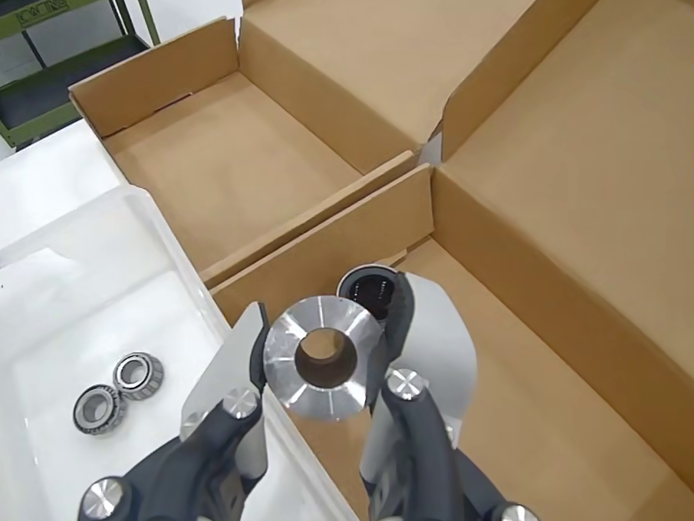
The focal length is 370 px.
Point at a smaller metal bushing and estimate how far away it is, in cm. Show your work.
Location: (139, 374)
Endpoints: (123, 395), (153, 356)
Span in the image = √((153 − 123)² + (395 − 356)²) = 49 px
Real span ≈ 3.7 cm
Distance = focal length × real span / span in the image = 370 × 3.7 / 49 = 27.9 cm
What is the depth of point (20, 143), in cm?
125.7
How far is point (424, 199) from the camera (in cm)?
30.1
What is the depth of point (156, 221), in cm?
25.6
